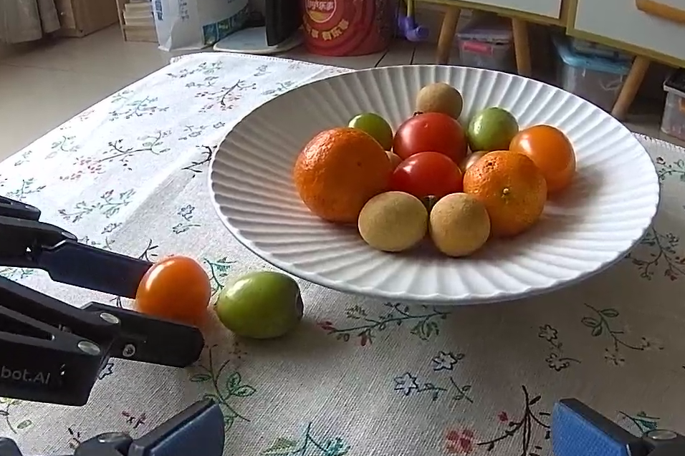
Input: If your gaze crosses the photo side to side and lands on the large orange near (341, 168) later than the orange tomato near (174, 290), which edge is it heading toward, left or right?
Output: right
Input: When swapping the large orange near (341, 168) and the orange tomato near (174, 290), which object travels toward the right of the frame: the orange tomato near (174, 290) or the large orange near (341, 168)?
Output: the orange tomato
